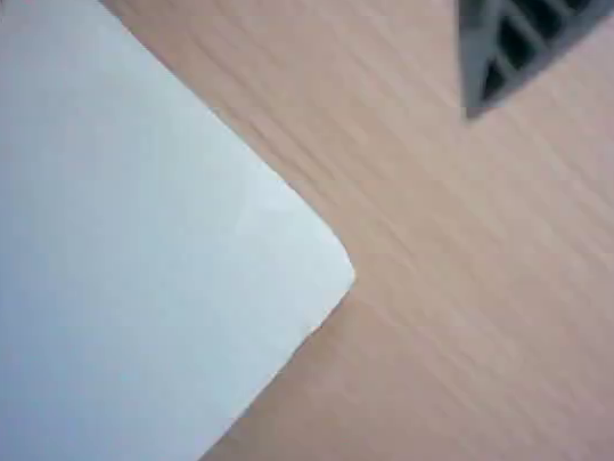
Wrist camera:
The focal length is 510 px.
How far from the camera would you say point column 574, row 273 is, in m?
0.212 metres
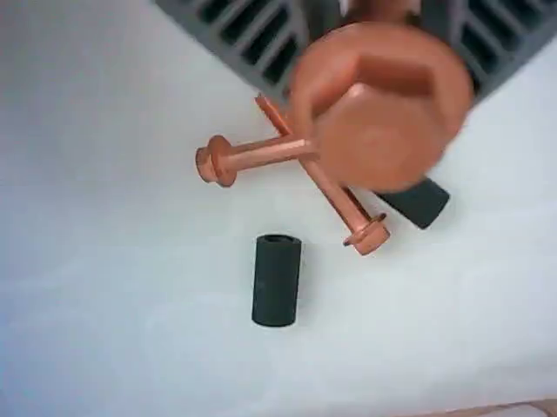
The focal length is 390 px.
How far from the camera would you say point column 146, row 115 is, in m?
0.357 metres
